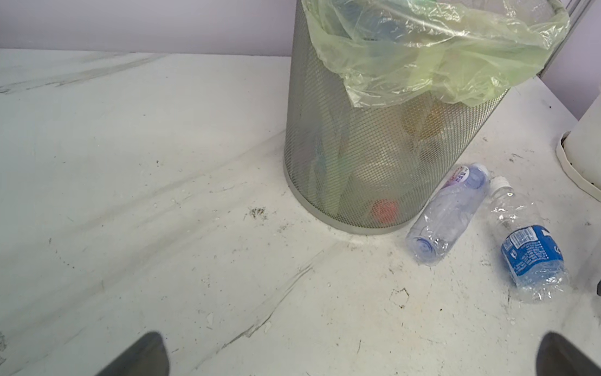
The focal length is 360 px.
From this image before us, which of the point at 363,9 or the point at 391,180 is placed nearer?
the point at 363,9

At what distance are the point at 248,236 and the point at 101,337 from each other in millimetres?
154

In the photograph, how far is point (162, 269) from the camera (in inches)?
16.25

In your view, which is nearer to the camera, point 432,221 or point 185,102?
point 432,221

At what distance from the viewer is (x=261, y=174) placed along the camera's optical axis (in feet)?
1.639

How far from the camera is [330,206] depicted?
1.442ft

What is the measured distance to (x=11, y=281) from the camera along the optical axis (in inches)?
15.45

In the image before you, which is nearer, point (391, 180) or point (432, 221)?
point (391, 180)

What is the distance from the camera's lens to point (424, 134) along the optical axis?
1.038ft

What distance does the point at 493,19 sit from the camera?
22.0 centimetres

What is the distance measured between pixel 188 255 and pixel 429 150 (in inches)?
10.78

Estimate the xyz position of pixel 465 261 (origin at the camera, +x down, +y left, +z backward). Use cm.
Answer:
(9.0, -21.7, -46.3)

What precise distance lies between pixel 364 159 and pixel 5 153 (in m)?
0.412

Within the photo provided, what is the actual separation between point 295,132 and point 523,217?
32.7cm

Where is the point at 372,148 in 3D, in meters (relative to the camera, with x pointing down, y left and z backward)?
(-0.036, -0.070, -0.346)

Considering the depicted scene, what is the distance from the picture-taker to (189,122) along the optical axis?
1.756 ft

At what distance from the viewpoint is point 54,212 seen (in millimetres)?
435
